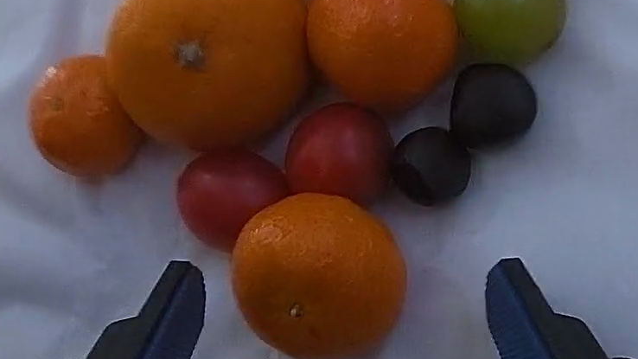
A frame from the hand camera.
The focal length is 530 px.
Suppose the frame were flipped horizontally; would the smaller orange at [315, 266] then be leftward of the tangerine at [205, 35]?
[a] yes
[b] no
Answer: a
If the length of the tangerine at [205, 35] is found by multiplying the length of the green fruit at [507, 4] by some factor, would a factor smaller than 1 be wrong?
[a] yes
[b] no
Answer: a
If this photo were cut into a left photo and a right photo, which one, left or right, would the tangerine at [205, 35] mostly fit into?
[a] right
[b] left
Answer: b
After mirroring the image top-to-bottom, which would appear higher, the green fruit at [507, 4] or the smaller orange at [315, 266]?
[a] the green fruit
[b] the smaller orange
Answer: b
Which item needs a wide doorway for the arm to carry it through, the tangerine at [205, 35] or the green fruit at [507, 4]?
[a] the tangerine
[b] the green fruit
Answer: a
